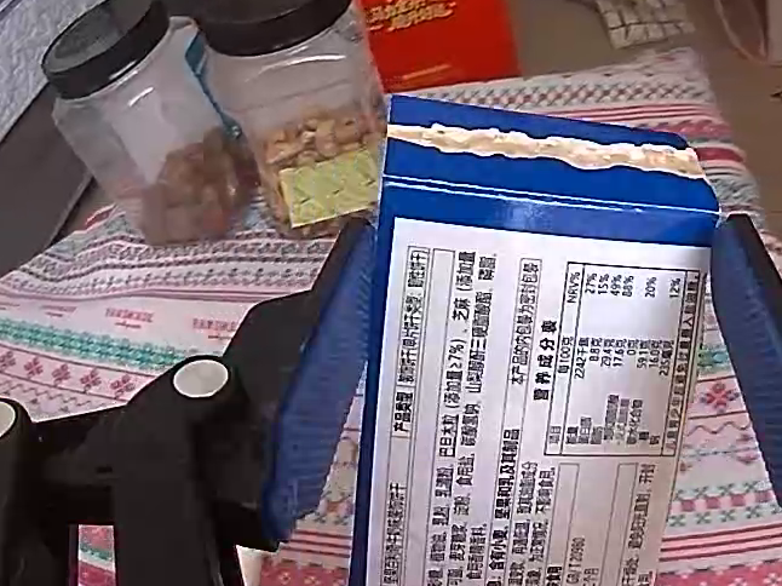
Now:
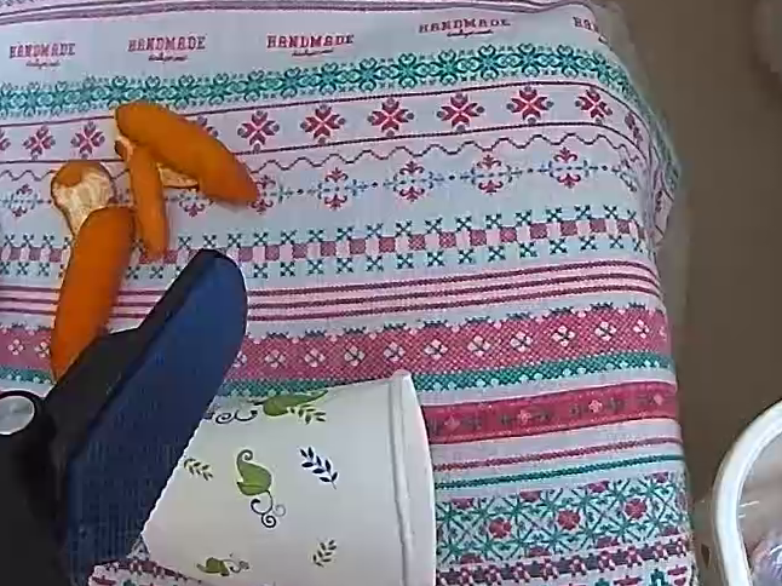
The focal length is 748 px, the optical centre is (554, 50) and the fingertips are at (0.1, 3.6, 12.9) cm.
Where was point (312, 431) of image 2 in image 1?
out of view
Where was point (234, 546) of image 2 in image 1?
out of view
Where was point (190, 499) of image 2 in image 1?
out of view
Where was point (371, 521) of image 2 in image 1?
out of view
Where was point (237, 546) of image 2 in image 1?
out of view
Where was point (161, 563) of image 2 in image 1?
out of view
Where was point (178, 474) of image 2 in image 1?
out of view
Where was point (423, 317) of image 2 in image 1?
[692, 564]
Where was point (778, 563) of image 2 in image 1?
out of view
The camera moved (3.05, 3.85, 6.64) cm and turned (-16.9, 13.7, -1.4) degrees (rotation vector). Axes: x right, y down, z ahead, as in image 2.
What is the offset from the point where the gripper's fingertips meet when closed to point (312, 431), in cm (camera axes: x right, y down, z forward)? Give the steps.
In image 1: out of view, so can't triangulate
Depth by eye ≈ 17.6 cm
Right of the camera ≈ -6.5 cm
Down from the camera ≈ 10.3 cm
Offset = (right, down, depth) - fingertips = (-6.5, 10.3, 17.6) - (0.1, 3.6, 12.9) = (-6.6, 6.7, 4.7) cm
Between the fingers? no
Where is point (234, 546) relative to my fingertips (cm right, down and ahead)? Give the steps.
In image 1: out of view, so can't triangulate
Depth by eye ≈ 15.4 cm
Right of the camera ≈ -8.6 cm
Down from the camera ≈ 13.3 cm
Offset = (right, down, depth) - fingertips = (-8.6, 13.3, 15.4) - (0.1, 3.6, 12.9) = (-8.7, 9.7, 2.5) cm
Between the fingers? no
